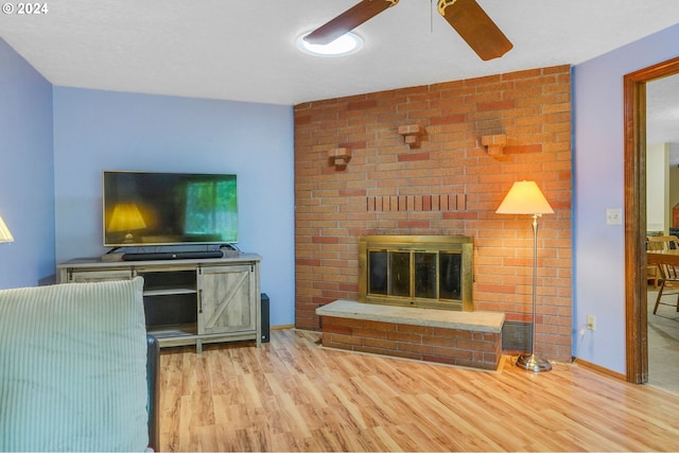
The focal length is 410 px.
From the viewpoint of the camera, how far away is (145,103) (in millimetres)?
3615

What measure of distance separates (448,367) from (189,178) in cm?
257

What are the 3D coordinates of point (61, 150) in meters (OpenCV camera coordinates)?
(-2.32, -0.64, 3.40)

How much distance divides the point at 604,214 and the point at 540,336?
1.01m

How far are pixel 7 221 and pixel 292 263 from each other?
2238 mm

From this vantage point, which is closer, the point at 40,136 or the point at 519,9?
the point at 519,9

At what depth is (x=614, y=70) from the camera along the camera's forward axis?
2740 mm

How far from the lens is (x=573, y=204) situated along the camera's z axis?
3041mm

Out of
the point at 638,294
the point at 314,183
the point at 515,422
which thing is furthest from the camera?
the point at 314,183

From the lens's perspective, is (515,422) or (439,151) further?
(439,151)

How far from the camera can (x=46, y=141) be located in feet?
10.5

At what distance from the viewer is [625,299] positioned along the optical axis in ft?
8.89

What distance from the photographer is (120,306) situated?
4.08 ft

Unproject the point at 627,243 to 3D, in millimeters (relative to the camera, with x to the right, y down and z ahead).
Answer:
(1895, 112, 2686)

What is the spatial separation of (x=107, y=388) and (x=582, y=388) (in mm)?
2671

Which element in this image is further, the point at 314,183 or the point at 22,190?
the point at 314,183

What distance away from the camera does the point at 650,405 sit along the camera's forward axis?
233 cm

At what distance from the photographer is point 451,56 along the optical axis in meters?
2.82

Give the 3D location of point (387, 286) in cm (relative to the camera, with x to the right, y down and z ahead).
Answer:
(42, 52, 353)

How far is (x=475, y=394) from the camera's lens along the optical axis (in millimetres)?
2514

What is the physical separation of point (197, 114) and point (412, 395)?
2988 mm

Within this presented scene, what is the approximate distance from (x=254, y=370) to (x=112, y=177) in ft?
6.21

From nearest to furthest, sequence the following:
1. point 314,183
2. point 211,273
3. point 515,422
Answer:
point 515,422
point 211,273
point 314,183
